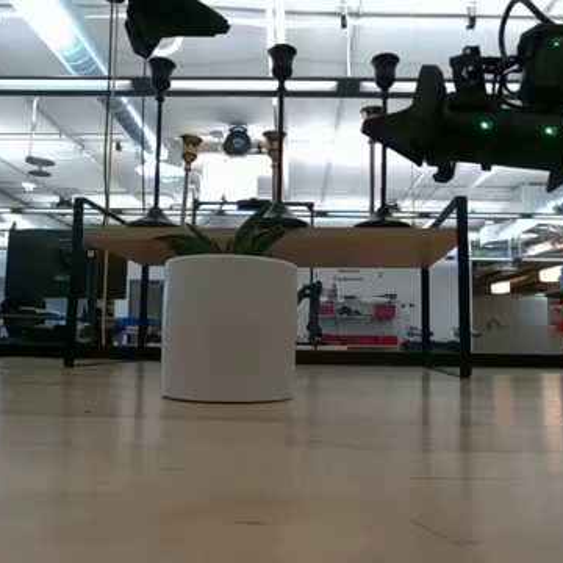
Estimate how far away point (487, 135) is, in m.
0.502
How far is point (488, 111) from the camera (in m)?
0.507
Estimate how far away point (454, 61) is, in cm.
52.8
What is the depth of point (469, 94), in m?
0.512
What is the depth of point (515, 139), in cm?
49.2
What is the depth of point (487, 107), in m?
0.515
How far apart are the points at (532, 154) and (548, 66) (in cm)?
8.3
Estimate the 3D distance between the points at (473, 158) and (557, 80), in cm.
10.0
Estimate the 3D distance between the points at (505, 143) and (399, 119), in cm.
11.4
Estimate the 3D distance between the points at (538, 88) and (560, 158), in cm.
7.2
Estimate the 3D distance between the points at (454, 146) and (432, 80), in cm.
8.3
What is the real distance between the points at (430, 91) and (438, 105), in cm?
1.5
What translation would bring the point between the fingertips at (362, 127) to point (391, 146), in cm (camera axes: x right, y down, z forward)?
3.1, 2.5, -1.3
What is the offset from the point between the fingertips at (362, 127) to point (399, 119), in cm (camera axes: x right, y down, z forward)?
3.6, 0.1, -3.2
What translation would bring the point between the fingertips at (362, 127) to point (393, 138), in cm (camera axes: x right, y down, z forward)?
2.8, 2.2, -3.5
